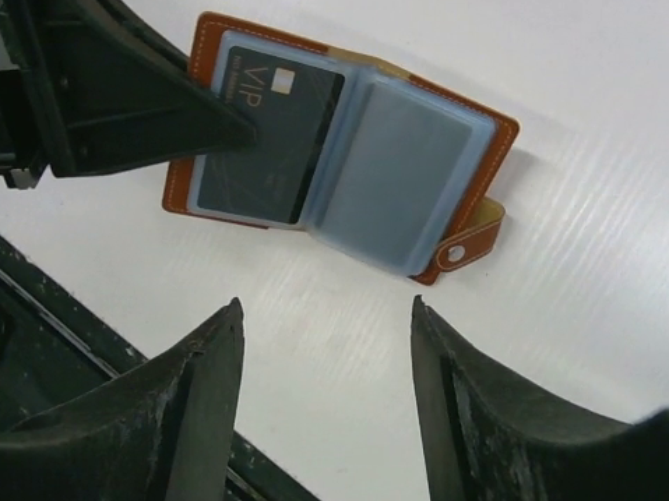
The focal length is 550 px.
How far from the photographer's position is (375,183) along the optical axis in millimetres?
273

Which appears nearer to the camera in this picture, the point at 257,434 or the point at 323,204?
the point at 323,204

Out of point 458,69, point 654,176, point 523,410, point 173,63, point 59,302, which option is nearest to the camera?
point 523,410

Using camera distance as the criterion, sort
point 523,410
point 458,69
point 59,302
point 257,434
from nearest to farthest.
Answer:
1. point 523,410
2. point 458,69
3. point 257,434
4. point 59,302

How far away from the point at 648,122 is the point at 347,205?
159mm

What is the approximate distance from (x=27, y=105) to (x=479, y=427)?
0.214m

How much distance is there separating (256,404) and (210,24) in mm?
228

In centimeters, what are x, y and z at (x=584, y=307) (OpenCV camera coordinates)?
(12.9, 3.0, 28.0)

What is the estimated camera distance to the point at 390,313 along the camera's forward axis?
0.319 metres

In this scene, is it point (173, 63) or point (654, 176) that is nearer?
point (173, 63)

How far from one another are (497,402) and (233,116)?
0.649 feet

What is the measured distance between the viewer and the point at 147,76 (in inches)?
8.89

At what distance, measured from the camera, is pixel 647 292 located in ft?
0.882

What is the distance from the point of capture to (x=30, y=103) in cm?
21.3

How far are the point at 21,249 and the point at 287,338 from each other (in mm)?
242

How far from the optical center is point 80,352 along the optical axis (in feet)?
1.344

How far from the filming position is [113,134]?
0.236 metres

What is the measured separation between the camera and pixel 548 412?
0.076 metres

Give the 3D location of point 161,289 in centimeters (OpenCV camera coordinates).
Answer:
(-12.0, 2.7, 38.2)

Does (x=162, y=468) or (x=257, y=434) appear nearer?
(x=162, y=468)

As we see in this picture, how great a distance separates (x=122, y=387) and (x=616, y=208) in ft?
0.853

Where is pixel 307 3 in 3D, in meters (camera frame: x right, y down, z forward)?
(-0.017, -0.157, 0.347)

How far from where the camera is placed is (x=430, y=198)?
0.272 m
